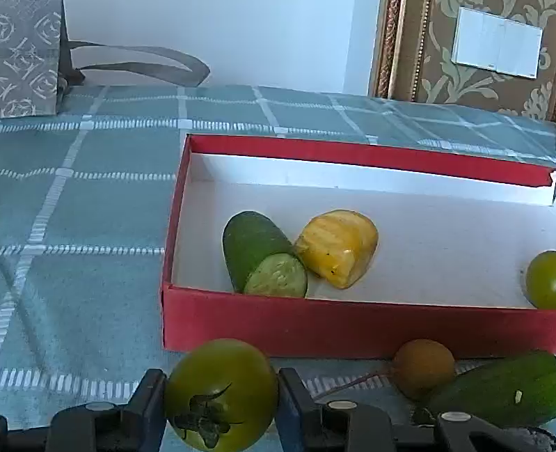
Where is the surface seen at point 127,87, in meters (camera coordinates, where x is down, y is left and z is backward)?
(-0.165, 0.174, -0.582)

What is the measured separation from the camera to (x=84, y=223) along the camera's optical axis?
0.304 metres

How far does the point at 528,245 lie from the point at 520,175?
82 millimetres

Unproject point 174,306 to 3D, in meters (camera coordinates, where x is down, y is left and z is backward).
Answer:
(0.032, 0.041, -0.203)

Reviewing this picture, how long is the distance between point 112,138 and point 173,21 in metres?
0.381

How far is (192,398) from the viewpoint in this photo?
127mm

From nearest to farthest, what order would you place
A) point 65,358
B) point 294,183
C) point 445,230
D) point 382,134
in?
point 65,358, point 445,230, point 294,183, point 382,134

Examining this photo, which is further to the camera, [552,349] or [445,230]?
[445,230]

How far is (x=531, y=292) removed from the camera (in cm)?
27.9

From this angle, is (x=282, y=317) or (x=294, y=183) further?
(x=294, y=183)

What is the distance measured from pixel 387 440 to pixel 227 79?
76.5 centimetres

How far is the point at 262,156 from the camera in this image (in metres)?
0.376

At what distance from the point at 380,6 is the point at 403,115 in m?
0.194

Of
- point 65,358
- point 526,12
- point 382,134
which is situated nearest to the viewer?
point 65,358

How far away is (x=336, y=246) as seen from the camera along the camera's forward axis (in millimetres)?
270

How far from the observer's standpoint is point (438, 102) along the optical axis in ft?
2.594

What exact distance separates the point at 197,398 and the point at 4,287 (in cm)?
16.1

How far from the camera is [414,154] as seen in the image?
15.38 inches

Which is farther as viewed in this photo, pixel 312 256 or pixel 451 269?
pixel 451 269

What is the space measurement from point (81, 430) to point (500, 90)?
0.870 meters

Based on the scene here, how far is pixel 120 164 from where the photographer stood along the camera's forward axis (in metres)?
0.390

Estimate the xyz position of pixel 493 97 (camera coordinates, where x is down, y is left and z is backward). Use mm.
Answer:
(-217, -364, -804)

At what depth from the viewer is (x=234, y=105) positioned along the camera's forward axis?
555mm
